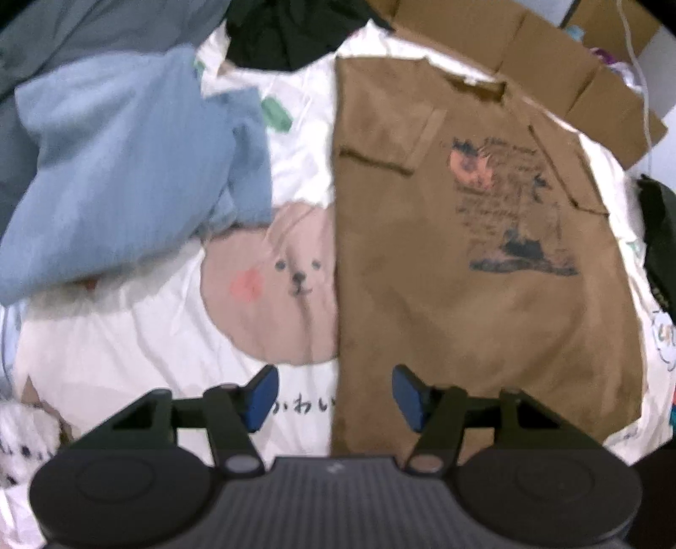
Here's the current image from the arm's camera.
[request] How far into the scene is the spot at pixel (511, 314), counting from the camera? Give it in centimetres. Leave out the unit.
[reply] 32.8
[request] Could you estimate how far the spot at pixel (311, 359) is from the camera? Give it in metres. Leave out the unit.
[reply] 0.292
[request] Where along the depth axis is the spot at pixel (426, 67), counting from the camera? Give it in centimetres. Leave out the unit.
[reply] 43.7
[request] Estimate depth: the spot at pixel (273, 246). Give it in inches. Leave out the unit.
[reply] 12.6
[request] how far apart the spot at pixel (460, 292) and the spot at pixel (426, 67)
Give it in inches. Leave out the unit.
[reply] 16.9
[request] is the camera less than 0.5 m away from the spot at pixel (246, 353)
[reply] yes
